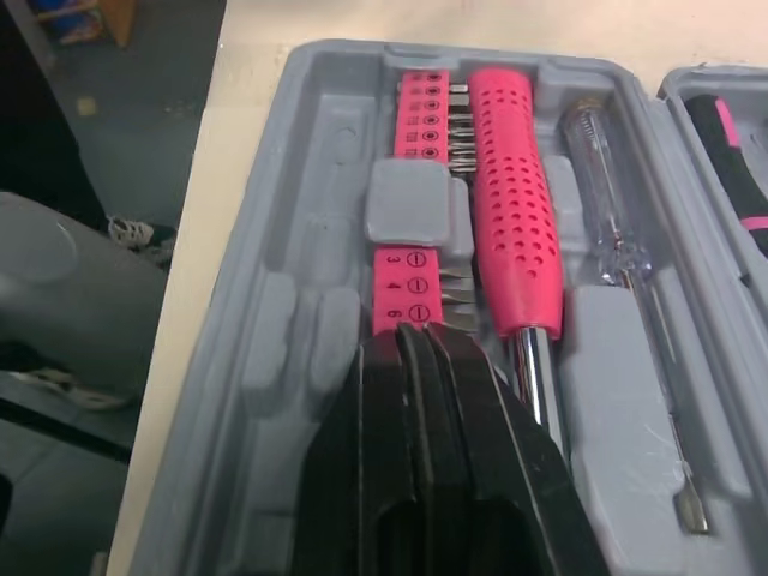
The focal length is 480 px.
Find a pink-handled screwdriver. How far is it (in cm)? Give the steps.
Position in the image: (516, 233)
Edge pixels: (479, 264), (560, 252)
Apparent size = √((560 - 479)² + (264 - 252)²) = 82 px
Physical size ≈ 2.1 cm
Distance = focal length × physical size / apparent size = 480 × 2.1 / 82 = 12.3 cm
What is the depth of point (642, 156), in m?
0.137
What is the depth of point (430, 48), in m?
0.160
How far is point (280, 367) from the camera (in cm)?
10.8
